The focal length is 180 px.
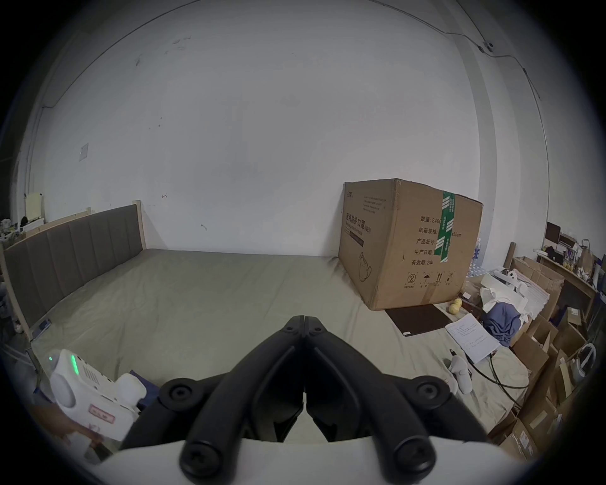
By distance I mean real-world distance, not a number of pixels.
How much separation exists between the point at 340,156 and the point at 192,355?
1224 mm

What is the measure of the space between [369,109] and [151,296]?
1621 mm

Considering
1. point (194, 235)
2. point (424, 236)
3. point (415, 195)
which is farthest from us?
point (194, 235)

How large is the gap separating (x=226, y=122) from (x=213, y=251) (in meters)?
0.89

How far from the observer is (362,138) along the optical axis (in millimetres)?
1017

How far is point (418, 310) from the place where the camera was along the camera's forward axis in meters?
0.62

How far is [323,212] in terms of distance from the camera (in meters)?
1.15

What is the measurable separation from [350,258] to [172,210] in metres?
1.24

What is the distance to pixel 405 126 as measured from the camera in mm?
987

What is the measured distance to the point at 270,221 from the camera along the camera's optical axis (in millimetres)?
1143

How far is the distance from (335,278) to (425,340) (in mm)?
536

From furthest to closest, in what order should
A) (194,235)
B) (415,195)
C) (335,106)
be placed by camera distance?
(194,235) → (335,106) → (415,195)

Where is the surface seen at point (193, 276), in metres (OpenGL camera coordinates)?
(-0.550, -0.168, -0.785)

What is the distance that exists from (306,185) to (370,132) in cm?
57.7

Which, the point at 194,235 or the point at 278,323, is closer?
the point at 278,323

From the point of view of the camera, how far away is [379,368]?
1.235 ft

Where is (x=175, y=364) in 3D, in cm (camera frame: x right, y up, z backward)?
(-33.5, -31.8, -32.1)

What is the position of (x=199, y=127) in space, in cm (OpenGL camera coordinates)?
(-68.9, 77.4, -91.4)

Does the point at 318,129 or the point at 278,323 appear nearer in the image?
the point at 278,323

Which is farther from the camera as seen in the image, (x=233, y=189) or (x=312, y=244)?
(x=312, y=244)

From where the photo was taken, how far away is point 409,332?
0.51 m

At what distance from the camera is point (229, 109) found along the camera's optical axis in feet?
2.96

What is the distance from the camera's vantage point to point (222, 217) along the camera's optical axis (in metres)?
1.11
